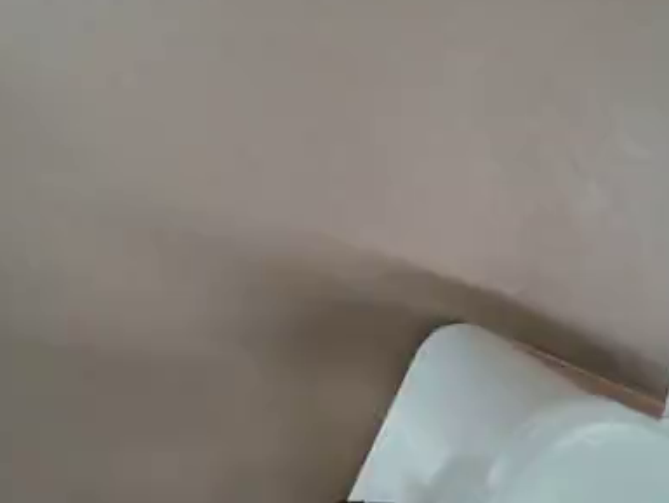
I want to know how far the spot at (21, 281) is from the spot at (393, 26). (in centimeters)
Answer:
15 cm
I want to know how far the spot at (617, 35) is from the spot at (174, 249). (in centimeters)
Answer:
17 cm
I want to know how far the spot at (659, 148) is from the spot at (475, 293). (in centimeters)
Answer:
9 cm
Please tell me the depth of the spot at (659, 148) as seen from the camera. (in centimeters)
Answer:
25 cm
